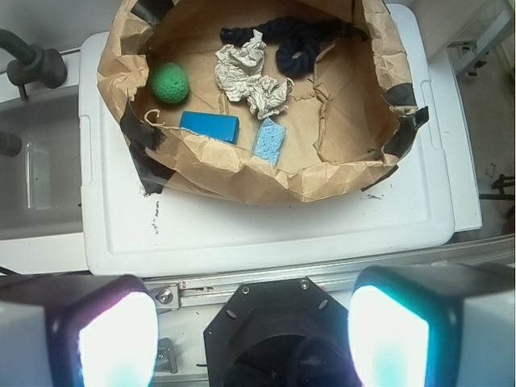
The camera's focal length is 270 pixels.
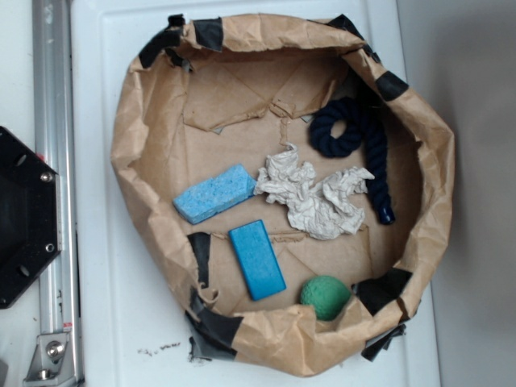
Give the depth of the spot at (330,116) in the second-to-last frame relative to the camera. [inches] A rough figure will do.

Approximately 11 in.

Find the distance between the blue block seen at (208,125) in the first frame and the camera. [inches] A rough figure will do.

Approximately 11 in.

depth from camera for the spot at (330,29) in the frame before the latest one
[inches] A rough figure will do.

Approximately 11 in.

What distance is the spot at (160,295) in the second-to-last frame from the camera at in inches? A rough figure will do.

Approximately 11 in.

